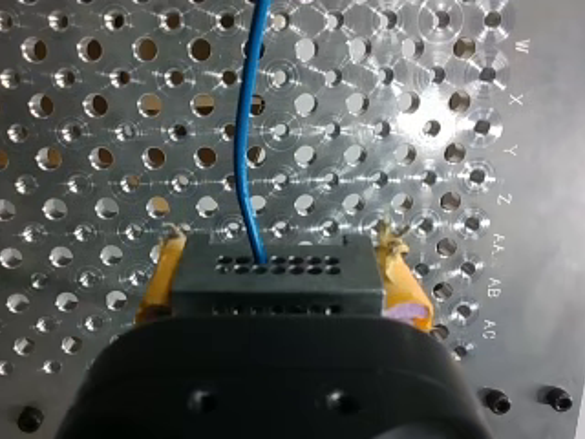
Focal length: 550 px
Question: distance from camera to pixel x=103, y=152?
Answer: about 21.4 centimetres

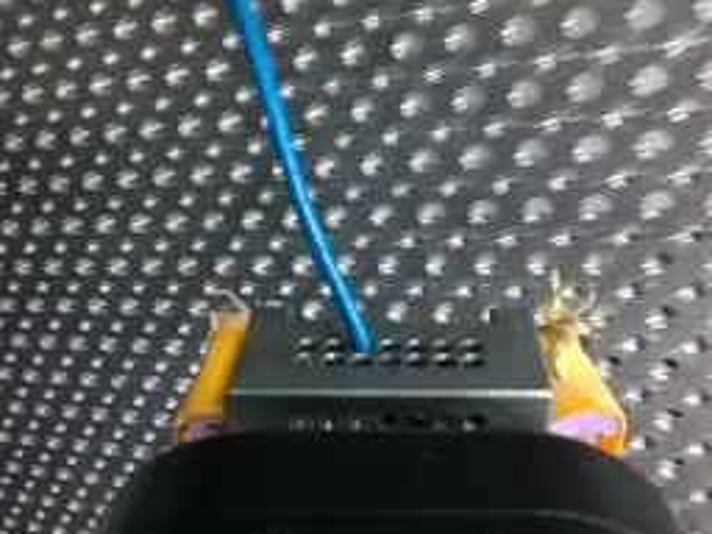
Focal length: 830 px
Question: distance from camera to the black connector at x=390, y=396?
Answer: about 11.0 centimetres

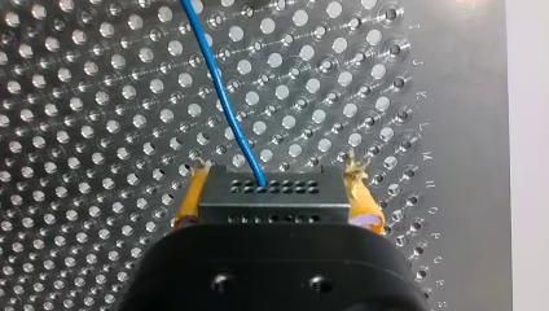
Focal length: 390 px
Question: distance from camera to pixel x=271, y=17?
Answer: about 23.4 centimetres

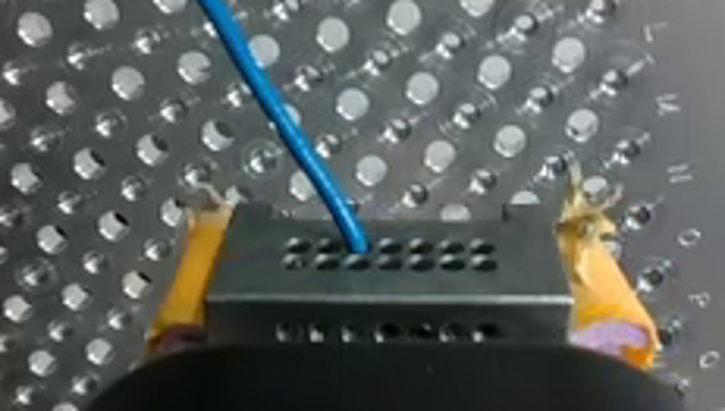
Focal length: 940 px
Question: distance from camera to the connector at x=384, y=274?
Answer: about 11.5 centimetres

